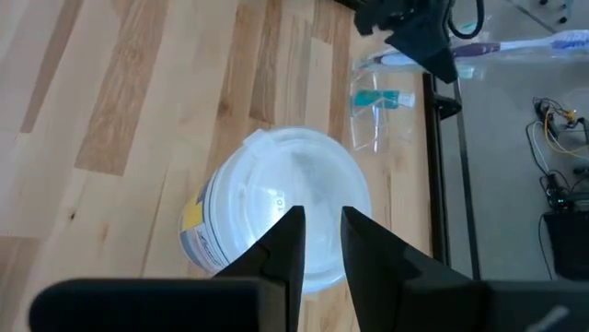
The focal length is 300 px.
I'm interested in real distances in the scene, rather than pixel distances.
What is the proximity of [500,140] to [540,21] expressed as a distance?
2.04m

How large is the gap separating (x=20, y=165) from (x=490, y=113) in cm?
289.1

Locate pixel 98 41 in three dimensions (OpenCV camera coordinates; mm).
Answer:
(-232, -148, 350)

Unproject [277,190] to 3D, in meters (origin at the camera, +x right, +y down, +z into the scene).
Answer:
(-0.010, 0.014, 0.177)

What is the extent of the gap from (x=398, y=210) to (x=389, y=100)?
0.18m

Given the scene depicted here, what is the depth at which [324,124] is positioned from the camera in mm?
477

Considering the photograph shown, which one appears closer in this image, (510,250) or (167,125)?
(167,125)

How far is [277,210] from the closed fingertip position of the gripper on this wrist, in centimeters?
6.9

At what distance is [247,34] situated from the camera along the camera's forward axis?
0.45 m

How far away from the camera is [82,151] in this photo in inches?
12.39

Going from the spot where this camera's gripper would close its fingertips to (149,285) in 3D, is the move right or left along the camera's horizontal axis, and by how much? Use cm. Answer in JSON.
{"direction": "left", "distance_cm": 2.8}

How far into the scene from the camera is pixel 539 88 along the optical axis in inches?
116.69

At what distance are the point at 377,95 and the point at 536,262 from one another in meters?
2.51

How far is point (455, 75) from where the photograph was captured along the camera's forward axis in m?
0.30

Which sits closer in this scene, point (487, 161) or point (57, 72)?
point (57, 72)

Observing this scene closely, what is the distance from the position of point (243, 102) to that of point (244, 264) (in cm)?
37.7

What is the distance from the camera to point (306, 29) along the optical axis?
0.51m

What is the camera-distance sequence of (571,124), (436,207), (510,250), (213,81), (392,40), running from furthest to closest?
1. (571,124)
2. (510,250)
3. (436,207)
4. (213,81)
5. (392,40)

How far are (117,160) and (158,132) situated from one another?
0.06 m

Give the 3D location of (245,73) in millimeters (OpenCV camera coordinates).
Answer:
(-72, -136, 433)

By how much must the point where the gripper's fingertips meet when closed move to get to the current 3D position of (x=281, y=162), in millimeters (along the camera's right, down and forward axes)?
(-19, -21, 73)

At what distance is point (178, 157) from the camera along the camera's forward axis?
0.36 m

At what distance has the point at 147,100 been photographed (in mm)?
360

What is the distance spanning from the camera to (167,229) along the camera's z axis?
33.5 cm

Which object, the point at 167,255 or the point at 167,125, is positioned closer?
the point at 167,255

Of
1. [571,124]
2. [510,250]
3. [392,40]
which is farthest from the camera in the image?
[571,124]

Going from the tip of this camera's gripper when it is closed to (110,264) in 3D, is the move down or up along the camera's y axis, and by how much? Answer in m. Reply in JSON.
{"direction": "down", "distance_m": 0.080}
